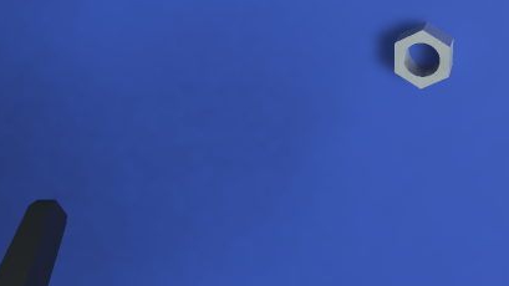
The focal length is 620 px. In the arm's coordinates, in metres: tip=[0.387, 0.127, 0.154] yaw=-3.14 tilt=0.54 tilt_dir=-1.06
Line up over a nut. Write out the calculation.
Nut: at (423, 71)
Where the gripper would land: (404, 23)
Error right in the picture: about 0.009 m
Error up in the picture: about -0.016 m
Picture right, in the arm's axes = (cos(yaw), sin(yaw)) = (cos(-3.14), sin(-3.14)) = (-1.000, -0.002)
Picture up, in the arm's axes = (-sin(yaw), cos(yaw)) = (0.002, -1.000)
Move = error right * picture right + error up * picture up = 0.009 * (-1.000, -0.002) + (-0.016) * (0.002, -1.000) = (-0.009, 0.016) m
Target = tip + move = (0.387, 0.127) + (-0.009, 0.016) = (0.378, 0.143) m
Distance to move = sqrt((-0.009)^2 + 0.016^2) = 0.018 m
Lined up before the move (within 0.02 m)? 0.018 < 0.02, so yes
